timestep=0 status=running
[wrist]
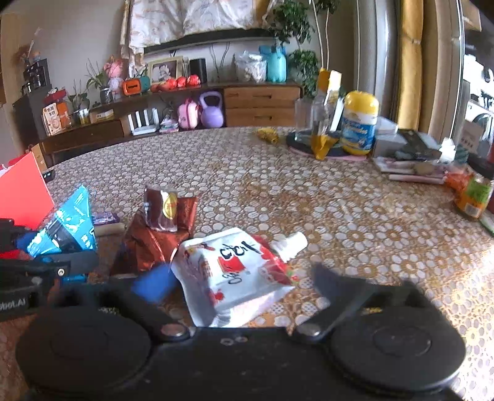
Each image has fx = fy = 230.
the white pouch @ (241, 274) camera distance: 151 millimetres
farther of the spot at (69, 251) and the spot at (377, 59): The spot at (377, 59)
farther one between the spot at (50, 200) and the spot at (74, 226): The spot at (50, 200)
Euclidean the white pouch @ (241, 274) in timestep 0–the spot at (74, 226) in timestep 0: 125 millimetres
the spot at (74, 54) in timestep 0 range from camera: 1385 millimetres
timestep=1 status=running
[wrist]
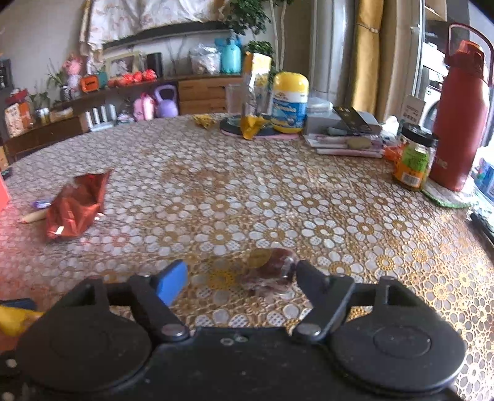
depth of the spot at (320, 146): 355 millimetres
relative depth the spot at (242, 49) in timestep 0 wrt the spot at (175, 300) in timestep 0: 1266 millimetres
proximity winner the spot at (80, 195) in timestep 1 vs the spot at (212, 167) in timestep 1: The spot at (80, 195) in timestep 1
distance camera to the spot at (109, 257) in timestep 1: 178 millimetres
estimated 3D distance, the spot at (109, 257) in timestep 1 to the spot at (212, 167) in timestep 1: 175 millimetres
